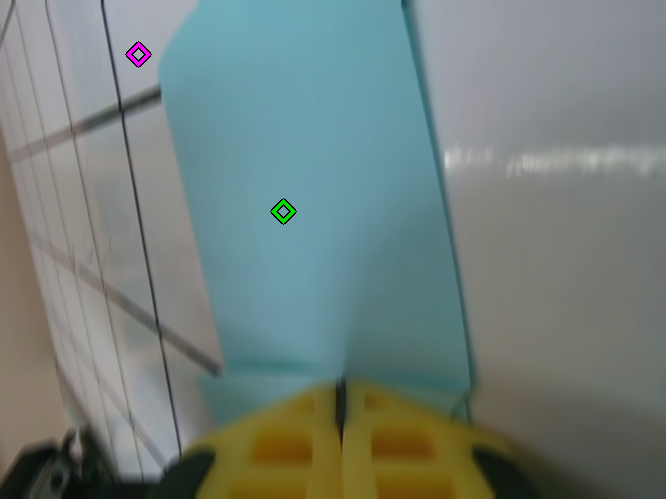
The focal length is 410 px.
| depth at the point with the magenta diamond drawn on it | 5.8 in |
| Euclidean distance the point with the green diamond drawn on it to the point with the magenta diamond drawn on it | 3.8 in |
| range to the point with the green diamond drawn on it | 4.0 in |
